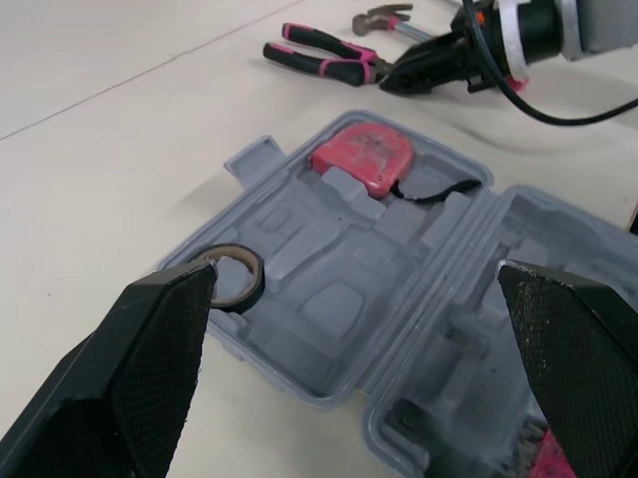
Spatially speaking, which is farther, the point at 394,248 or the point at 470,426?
the point at 394,248

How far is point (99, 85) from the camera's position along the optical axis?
1.174ft

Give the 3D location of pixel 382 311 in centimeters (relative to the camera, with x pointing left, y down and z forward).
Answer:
(-3.5, 4.0, 22.7)

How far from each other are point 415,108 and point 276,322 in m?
0.24

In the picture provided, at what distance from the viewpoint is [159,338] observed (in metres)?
0.07

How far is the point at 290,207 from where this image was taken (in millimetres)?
268

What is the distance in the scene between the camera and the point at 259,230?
10.04 inches

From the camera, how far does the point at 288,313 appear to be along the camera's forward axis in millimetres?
223

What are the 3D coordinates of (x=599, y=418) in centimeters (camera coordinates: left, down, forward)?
(-4.6, 2.9, 6.6)

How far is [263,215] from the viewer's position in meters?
0.26

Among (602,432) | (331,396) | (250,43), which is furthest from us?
(250,43)

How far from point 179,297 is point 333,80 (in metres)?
0.34

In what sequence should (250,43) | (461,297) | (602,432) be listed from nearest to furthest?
(602,432), (461,297), (250,43)

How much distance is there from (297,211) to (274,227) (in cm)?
2.0

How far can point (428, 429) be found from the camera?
189 millimetres

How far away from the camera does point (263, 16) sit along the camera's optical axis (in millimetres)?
456

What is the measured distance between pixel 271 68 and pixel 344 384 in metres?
0.31

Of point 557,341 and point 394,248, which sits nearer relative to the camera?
point 557,341

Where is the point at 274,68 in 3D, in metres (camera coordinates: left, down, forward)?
(0.042, -0.161, 0.388)

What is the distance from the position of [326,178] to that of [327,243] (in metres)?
0.05

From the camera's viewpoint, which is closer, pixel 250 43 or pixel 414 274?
pixel 414 274

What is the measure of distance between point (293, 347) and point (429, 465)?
82 mm

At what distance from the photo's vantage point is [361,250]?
0.828 feet
